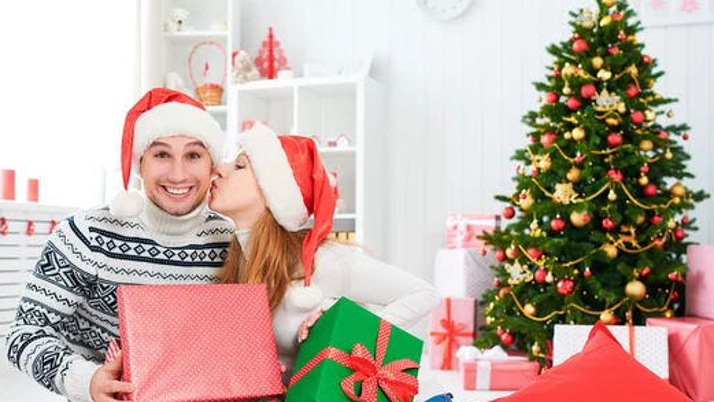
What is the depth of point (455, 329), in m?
4.355
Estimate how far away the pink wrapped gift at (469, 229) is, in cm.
477.7
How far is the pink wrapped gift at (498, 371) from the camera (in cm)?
377.5
